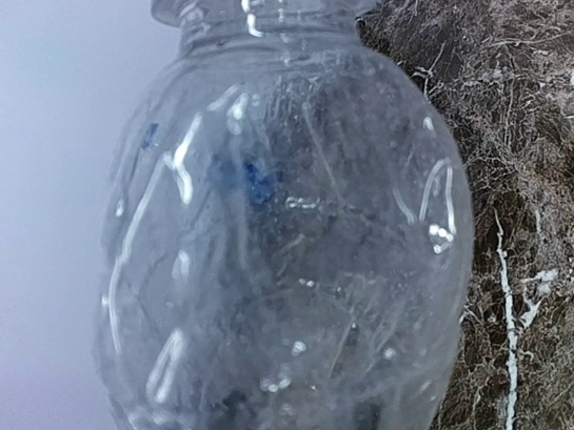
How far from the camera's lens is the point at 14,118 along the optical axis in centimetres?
45.4

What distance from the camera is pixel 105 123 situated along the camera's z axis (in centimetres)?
54.2

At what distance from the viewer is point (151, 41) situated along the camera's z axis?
58.5 cm

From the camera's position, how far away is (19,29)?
447mm

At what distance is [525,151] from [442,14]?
23.5 centimetres

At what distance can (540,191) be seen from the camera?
22.1cm

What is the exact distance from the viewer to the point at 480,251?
0.250 metres

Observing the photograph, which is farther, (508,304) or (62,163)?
(62,163)

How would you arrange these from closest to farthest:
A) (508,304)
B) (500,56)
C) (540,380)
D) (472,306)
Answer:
1. (540,380)
2. (508,304)
3. (472,306)
4. (500,56)

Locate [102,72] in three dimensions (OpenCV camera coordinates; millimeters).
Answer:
(-320, -247, 537)

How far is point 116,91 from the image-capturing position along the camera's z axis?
552 mm

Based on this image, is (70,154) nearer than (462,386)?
No

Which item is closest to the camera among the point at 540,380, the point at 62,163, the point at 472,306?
the point at 540,380

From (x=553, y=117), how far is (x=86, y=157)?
24.29 inches

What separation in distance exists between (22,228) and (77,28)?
0.357m

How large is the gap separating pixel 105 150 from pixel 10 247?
8.93 inches

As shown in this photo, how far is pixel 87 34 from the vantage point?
51.9 cm

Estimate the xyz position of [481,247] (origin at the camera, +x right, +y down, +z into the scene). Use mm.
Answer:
(150, 26, 250)

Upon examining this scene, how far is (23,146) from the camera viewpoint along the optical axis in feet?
1.523

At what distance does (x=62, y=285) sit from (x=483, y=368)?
0.571 meters

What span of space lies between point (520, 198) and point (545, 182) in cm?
2.3

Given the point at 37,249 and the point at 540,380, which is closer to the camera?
the point at 540,380

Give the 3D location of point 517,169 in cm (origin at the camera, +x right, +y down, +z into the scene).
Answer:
(18.2, -3.5, 24.3)
